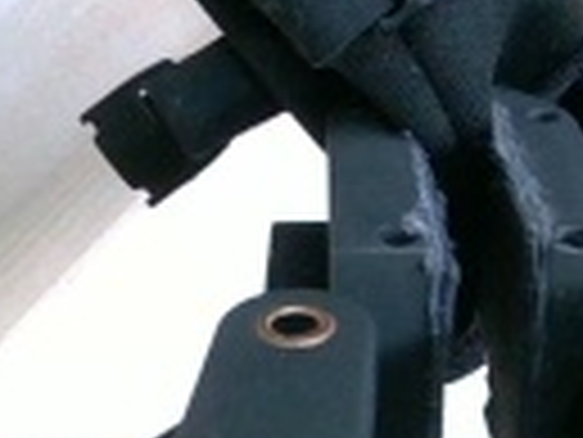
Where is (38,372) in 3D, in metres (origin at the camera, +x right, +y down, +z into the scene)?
(-0.051, 0.031, 0.209)

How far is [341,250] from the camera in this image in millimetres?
81

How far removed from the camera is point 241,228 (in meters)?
0.24

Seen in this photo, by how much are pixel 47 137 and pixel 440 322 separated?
0.16 metres

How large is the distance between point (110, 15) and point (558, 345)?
190 millimetres

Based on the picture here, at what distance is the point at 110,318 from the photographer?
221 millimetres

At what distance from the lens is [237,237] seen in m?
0.24

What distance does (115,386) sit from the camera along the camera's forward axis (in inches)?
8.53

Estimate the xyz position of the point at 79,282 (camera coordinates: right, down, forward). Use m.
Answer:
(-0.046, 0.013, 0.220)

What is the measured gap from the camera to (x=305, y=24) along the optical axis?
0.310ft

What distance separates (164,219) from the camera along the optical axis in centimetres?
23.4

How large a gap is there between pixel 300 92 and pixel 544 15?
0.03 metres

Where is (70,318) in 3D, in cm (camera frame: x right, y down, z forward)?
(-4.7, 2.0, 21.7)

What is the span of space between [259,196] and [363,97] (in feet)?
0.47

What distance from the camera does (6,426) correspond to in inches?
8.01

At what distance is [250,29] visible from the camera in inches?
4.12
